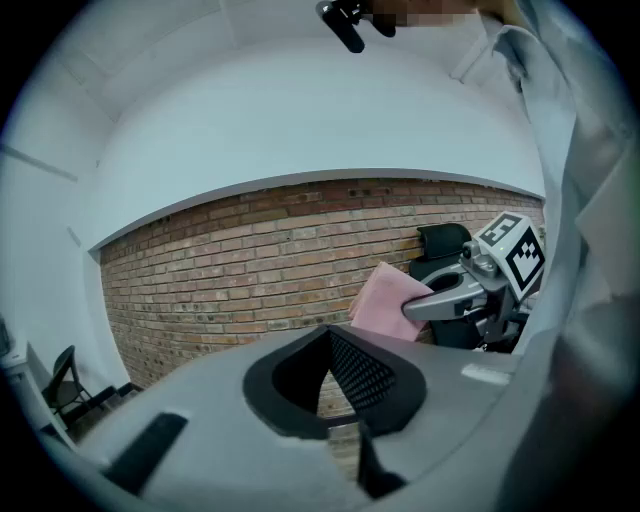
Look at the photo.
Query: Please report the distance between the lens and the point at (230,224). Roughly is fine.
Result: ~27 inches
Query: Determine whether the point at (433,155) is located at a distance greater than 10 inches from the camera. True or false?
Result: True
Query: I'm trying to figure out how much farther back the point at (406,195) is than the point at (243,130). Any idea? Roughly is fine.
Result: ~7 inches
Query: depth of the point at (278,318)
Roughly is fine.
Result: ~26 inches
